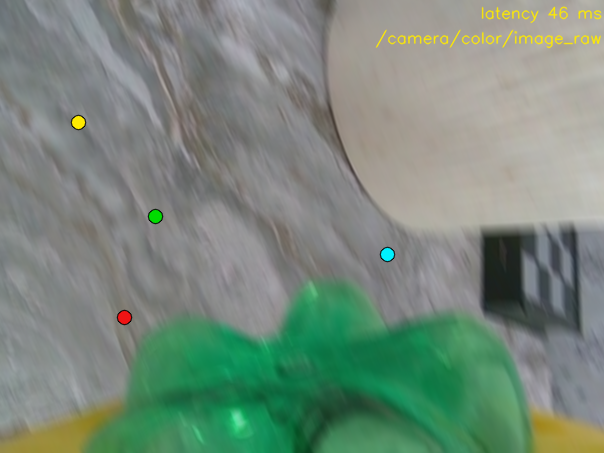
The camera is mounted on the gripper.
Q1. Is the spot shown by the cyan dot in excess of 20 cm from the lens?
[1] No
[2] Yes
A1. 2

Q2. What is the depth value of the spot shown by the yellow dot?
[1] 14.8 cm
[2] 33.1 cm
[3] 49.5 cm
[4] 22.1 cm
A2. 4

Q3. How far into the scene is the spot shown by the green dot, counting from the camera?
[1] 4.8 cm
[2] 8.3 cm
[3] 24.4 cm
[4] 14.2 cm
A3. 3

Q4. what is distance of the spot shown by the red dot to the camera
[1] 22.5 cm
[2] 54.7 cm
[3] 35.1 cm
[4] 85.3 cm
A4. 1

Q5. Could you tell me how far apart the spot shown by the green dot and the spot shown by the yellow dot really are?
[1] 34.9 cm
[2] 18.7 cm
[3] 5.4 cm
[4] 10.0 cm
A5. 3

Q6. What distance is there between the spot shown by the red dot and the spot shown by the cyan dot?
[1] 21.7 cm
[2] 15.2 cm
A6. 1

